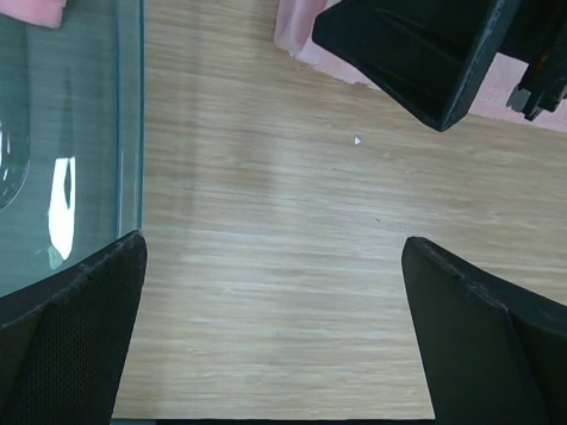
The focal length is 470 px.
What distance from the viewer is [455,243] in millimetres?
355

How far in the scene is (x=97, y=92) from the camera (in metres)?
0.291

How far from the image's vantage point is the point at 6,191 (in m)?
0.292

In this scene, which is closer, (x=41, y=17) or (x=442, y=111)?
(x=442, y=111)

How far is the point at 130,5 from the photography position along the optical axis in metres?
0.286

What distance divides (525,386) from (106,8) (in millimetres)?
298

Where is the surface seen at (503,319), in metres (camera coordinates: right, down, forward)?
(0.040, 0.019, 0.085)

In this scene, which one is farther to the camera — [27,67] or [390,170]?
[390,170]

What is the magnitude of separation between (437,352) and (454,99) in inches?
3.28

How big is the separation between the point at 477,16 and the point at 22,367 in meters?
0.159

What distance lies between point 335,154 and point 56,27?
19.4 cm

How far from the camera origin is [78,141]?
0.966 ft

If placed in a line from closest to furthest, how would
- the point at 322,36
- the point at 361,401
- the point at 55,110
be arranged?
the point at 322,36 → the point at 55,110 → the point at 361,401

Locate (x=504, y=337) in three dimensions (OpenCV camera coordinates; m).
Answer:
(0.040, 0.023, 0.085)

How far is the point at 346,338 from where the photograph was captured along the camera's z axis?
353 millimetres

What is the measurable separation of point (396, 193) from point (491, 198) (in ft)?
0.257

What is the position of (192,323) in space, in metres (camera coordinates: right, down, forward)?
(-0.063, 0.076, 0.329)

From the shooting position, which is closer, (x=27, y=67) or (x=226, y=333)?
(x=27, y=67)

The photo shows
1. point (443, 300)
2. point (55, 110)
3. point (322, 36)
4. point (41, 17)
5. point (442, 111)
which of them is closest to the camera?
point (443, 300)

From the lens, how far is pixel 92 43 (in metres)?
0.286

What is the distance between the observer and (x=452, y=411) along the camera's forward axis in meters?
0.112

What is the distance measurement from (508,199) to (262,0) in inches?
9.23

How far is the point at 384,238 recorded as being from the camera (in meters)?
0.344
